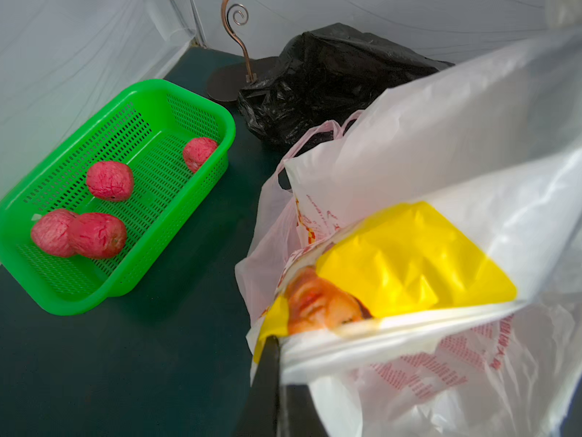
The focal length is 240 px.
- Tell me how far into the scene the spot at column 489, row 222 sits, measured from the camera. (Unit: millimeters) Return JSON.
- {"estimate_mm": 76}
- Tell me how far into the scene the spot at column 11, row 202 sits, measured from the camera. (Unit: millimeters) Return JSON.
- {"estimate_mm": 358}
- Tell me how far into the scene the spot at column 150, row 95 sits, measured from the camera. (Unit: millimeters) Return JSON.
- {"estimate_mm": 459}
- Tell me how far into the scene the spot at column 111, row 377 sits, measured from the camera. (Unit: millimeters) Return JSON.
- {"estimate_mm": 347}
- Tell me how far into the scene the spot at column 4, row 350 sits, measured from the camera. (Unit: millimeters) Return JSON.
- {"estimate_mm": 365}
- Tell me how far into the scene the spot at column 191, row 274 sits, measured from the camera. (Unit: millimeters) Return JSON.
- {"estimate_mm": 402}
